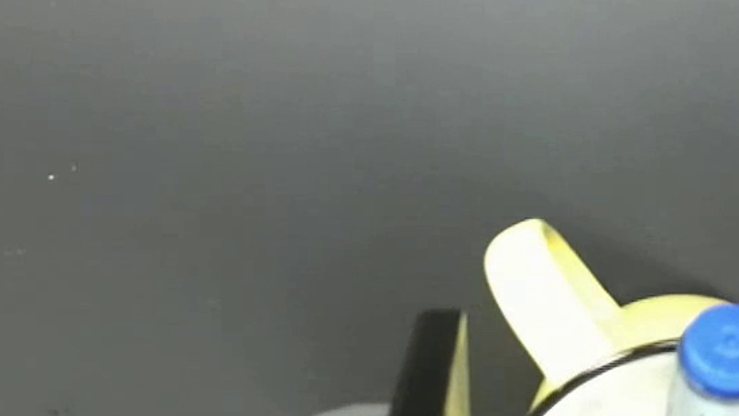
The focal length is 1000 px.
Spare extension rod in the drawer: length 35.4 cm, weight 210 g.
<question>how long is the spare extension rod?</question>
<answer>The spare extension rod is 35.4 cm long.</answer>
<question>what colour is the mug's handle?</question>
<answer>The handle is pale yellow.</answer>
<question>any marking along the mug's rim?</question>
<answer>a dark line around it</answer>
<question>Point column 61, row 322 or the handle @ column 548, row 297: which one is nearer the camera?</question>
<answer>The handle @ column 548, row 297.</answer>
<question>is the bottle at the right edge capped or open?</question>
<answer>capped</answer>
